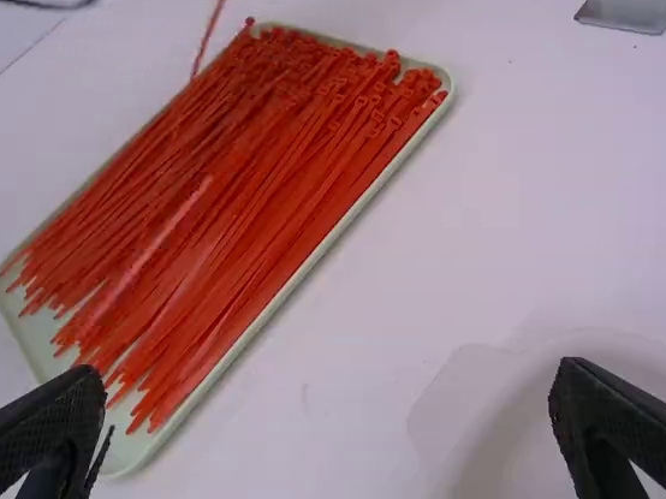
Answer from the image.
Horizontal alignment with the small grey bracket at column 652, row 18 requires moving which way, left or right?
A) left
B) right
B) right
What's the forward offset of the small grey bracket at column 652, row 18 from the fingertips along the tool axis?
A) 31.4 cm
B) 15.6 cm
A) 31.4 cm
how about the small grey bracket at column 652, row 18, up or down from the gripper's centerline in the gripper cam?
A) down
B) up
B) up
